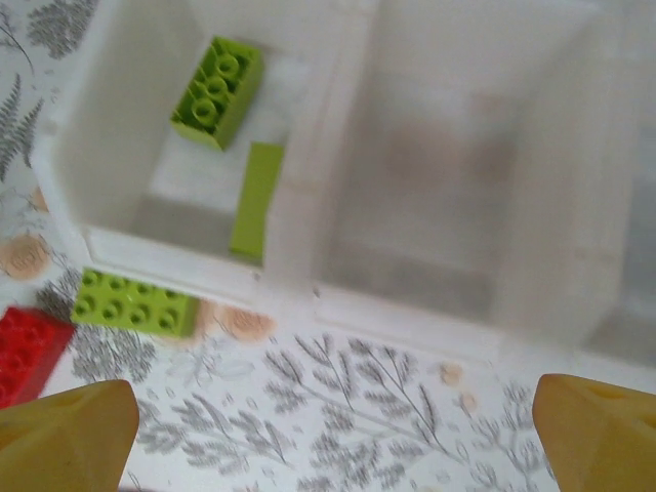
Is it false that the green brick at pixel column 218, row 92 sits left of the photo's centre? No
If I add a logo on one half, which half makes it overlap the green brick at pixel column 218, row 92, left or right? Left
